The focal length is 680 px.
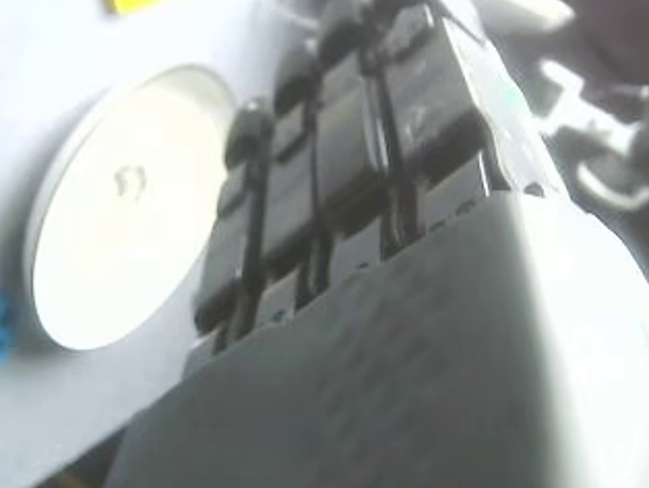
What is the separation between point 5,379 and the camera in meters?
0.380

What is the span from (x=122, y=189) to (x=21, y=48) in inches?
4.70

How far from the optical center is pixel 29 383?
40.2cm

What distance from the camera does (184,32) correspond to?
1.314 ft

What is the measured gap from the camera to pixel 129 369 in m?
0.505

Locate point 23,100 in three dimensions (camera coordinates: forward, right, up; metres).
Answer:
(0.307, -0.144, 0.068)

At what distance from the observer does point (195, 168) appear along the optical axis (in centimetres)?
44.5

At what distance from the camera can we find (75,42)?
1.060ft

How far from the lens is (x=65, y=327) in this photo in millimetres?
370

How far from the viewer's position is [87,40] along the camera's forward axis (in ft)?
1.084

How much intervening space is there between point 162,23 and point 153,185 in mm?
102

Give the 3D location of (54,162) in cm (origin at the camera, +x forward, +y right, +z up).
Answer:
(31.7, -13.1, 3.9)

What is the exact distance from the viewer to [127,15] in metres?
0.349

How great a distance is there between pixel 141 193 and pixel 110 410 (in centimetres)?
18.3

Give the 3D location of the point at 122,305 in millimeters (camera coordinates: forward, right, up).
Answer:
(429, -129, -39)
